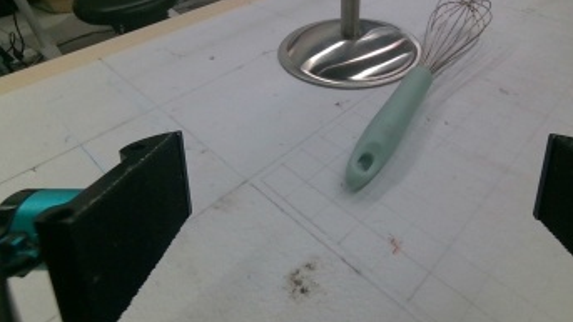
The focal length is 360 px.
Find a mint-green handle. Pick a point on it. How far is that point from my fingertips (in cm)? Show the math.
Where the fingertips would meet: at (356, 150), depth ≈ 11.4 cm
Mint-green handle: at (390, 127), depth ≈ 25.5 cm
Ahead = object depth - fingertip depth = 25.5 - 11.4 = 14.1 cm
Right of the fingertips ≈ 3.5 cm
Down from the fingertips ≈ -0.7 cm
Distance = sqrt(ahead^2 + right^2 + down^2) = sqrt(14.1^2 + 3.5^2 + (-0.7)^2) = 14.5 cm
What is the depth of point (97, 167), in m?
0.26
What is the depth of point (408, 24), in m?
0.43
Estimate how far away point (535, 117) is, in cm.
29.0
